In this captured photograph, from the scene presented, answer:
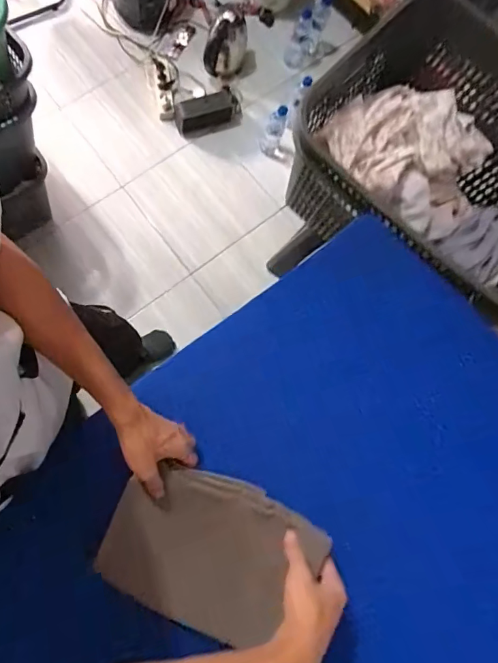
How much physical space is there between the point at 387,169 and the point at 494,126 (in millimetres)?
303

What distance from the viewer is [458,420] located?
720 mm

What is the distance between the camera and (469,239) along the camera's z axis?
0.969m

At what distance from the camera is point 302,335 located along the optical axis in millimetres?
708

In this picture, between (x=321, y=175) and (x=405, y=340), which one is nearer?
(x=405, y=340)

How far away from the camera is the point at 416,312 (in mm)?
726

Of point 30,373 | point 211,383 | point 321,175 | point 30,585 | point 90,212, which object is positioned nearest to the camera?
point 30,373

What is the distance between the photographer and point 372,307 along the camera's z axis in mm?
713

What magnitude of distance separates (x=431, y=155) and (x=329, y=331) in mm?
451

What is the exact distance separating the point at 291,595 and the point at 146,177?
1.316 meters

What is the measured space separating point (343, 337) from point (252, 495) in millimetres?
272

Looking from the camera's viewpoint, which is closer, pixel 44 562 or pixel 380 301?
pixel 44 562

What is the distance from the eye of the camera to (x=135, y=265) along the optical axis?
1.473m

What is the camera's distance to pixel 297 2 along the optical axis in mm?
1558

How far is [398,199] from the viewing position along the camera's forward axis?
885 millimetres

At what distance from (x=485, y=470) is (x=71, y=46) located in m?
1.717

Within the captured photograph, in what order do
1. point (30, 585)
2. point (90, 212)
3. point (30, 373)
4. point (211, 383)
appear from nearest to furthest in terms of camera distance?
point (30, 373) → point (30, 585) → point (211, 383) → point (90, 212)

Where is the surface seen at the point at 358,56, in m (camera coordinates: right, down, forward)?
(0.185, -0.492, 0.759)

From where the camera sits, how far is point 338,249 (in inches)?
26.96

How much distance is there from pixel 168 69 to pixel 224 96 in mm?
242

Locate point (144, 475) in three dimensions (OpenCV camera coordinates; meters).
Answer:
(-0.122, 0.152, 0.500)

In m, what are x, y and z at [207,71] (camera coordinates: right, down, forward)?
(-0.162, -0.987, 1.524)
